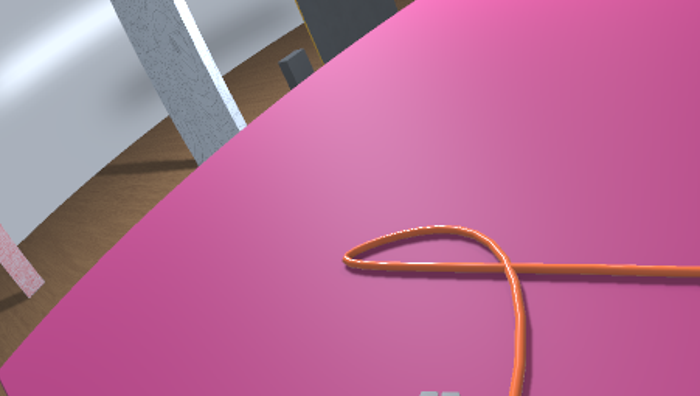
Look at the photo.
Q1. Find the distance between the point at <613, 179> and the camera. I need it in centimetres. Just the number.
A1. 22.0

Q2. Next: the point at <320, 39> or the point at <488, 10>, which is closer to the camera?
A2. point at <488, 10>

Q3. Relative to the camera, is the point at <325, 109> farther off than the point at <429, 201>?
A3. yes

